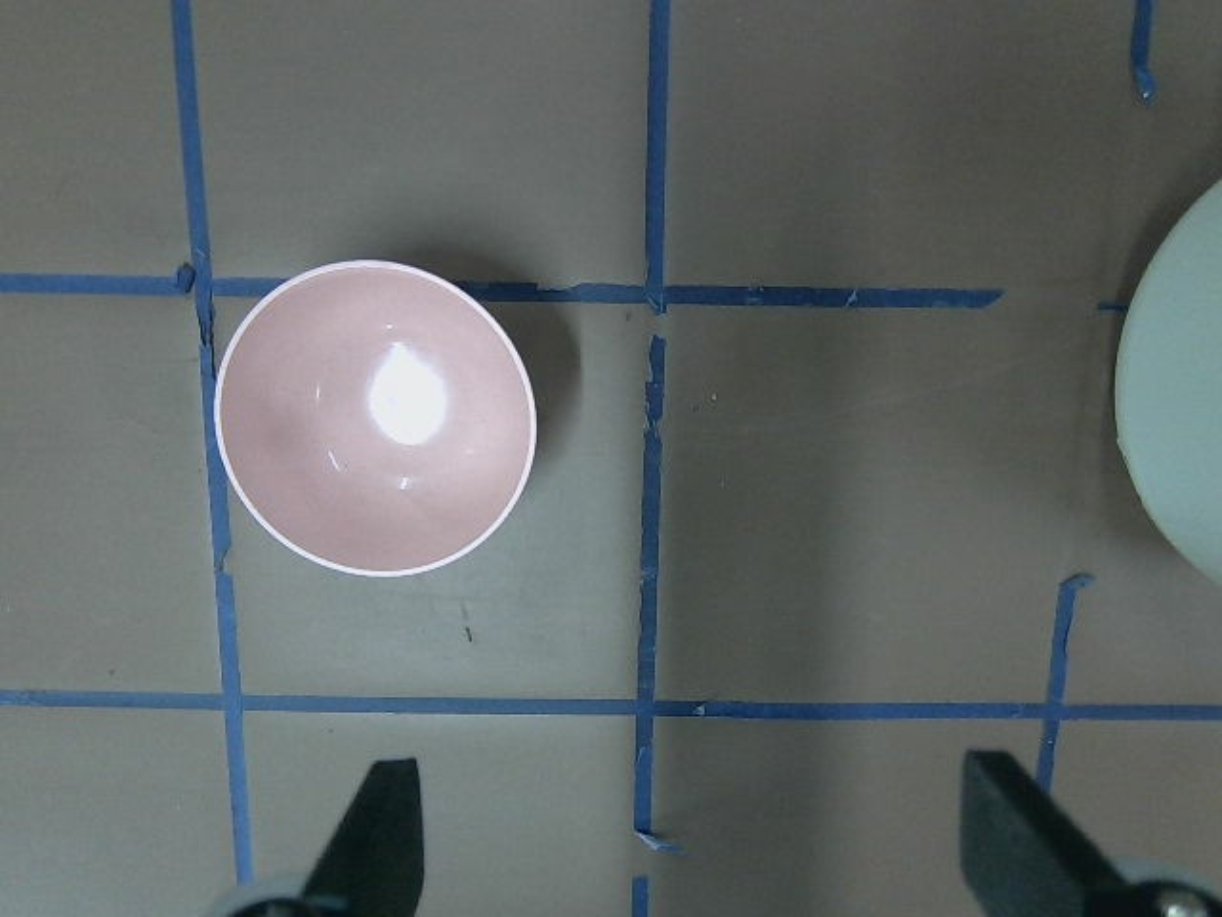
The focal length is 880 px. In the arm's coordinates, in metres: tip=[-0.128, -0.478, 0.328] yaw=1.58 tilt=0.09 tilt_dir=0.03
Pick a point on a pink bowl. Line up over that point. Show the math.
Pink bowl: at (375, 402)
Where the gripper would land: (637, 448)
Gap right in the picture ≈ -0.141 m
Gap up in the picture ≈ 0.028 m
Picture right, in the arm's axes = (cos(yaw), sin(yaw)) = (cos(1.58), sin(1.58)) = (-0.009, 1.000)
Picture up, in the arm's axes = (-sin(yaw), cos(yaw)) = (-1.000, -0.009)
Move = gap right · picture right + gap up · picture up = -0.141 · (-0.009, 1.000) + 0.028 · (-1.000, -0.009) = (-0.027, -0.141) m
Goal = tip + move = (-0.128, -0.478) + (-0.027, -0.141) = (-0.155, -0.619) m
Distance to move = √((-0.027)² + (-0.141)²) = 0.144 m
Lined up already (within 0.02 m)? 0.144 ≥ 0.02, so no
